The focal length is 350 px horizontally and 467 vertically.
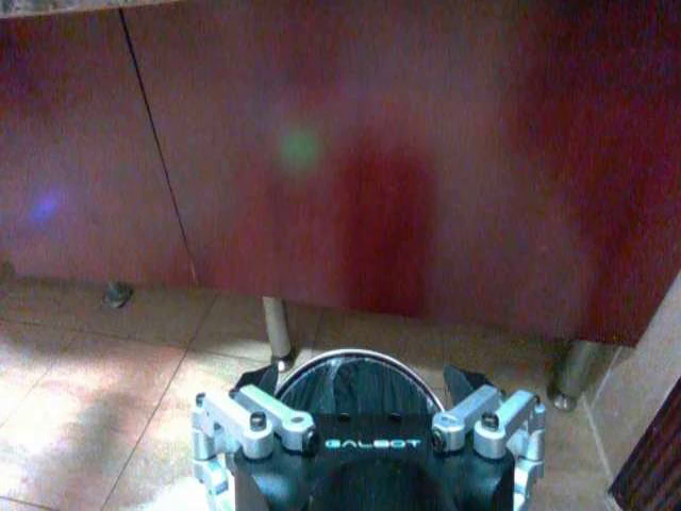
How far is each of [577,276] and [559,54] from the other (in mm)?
251

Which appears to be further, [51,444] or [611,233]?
[51,444]

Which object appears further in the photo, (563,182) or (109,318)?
(109,318)

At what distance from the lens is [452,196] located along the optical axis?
49.2cm

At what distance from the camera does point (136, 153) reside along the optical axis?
1.810 ft

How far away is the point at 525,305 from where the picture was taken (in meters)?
0.555

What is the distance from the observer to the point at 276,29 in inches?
16.92

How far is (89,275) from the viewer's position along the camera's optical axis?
707 millimetres

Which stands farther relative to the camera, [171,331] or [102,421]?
[171,331]

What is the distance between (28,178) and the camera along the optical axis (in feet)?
2.016

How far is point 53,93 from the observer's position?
1.733 ft

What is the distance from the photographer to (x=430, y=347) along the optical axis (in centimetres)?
81.1

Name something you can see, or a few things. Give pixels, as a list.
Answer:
- bin (362, 357)

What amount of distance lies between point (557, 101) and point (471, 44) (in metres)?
0.117

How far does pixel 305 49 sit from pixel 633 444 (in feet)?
2.253

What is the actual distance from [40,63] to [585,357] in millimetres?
968

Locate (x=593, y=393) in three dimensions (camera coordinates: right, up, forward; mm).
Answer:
(494, -193, 675)

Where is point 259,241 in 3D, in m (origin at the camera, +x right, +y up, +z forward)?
(-0.141, 0.027, 0.589)
